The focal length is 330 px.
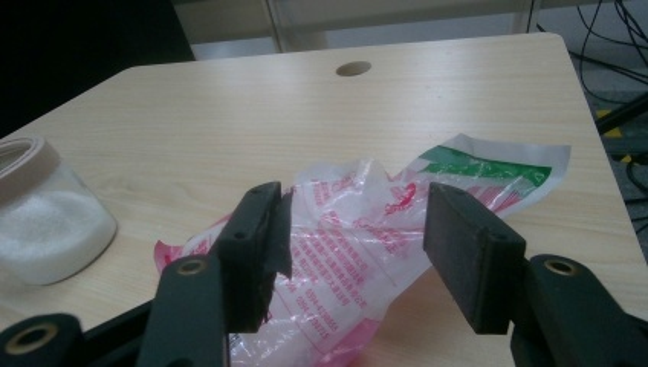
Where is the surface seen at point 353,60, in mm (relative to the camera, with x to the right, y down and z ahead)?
(43, -175, 471)

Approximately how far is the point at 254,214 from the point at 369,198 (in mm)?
124

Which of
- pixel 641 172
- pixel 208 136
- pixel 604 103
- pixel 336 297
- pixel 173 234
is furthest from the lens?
pixel 604 103

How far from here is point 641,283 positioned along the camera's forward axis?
0.562ft

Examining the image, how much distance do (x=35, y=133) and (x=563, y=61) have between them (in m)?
0.739

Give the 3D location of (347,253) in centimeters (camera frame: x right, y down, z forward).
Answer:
(1.1, 3.1, 14.8)

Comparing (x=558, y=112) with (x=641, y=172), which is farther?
(x=641, y=172)

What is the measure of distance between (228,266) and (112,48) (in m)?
1.348

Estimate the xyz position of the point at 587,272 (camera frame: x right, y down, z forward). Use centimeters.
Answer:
(5.0, 1.7, 6.2)

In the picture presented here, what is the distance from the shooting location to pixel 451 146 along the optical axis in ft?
0.700

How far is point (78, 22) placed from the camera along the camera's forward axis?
1.027 metres

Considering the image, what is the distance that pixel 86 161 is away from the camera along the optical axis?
0.417 meters

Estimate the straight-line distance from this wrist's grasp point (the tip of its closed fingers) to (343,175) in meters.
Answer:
0.103

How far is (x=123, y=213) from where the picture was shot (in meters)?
0.316

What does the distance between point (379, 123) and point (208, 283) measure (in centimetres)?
29.6

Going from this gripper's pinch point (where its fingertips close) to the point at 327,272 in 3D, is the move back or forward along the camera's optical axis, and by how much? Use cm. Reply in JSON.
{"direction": "forward", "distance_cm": 3.5}

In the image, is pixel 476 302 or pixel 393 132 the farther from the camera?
pixel 393 132

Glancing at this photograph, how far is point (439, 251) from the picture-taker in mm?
90

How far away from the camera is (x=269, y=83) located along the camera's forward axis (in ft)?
1.560

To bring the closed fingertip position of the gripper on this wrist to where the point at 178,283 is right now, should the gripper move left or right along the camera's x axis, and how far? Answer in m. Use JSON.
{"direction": "left", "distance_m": 0.036}

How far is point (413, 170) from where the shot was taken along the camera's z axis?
0.211 meters

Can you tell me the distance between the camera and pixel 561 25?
129.2cm

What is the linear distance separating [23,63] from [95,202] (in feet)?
3.117

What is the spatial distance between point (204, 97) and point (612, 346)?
0.515 m

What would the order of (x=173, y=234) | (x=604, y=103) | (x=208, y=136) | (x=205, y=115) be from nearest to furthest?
(x=173, y=234) < (x=208, y=136) < (x=205, y=115) < (x=604, y=103)

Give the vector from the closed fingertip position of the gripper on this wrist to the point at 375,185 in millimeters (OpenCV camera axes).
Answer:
(23, -5, 93)

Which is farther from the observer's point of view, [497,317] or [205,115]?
[205,115]
